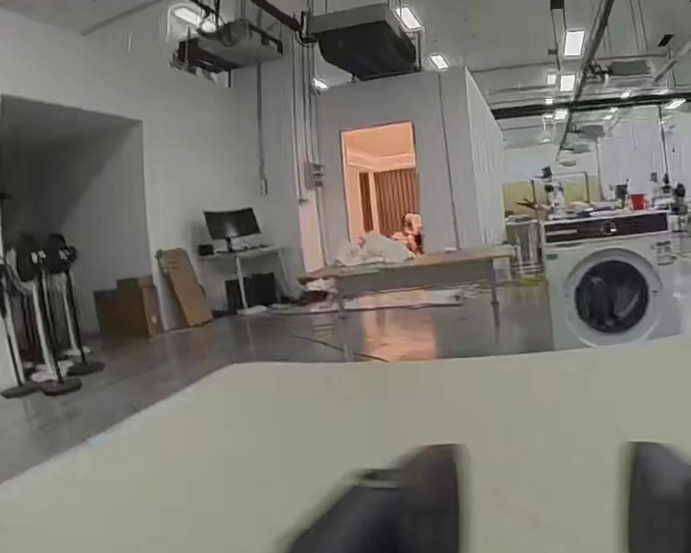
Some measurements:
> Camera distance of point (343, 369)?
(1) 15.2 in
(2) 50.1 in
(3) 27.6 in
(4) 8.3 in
(2)
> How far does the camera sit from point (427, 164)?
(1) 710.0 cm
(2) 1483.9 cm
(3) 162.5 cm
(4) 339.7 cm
(1)
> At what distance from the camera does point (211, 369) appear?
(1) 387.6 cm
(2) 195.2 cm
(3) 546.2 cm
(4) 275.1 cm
(1)
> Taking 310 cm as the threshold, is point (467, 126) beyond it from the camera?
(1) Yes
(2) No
(1)
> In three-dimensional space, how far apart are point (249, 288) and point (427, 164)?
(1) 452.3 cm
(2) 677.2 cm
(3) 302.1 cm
(3)
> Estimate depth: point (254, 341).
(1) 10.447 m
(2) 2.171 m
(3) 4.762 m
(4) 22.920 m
(3)
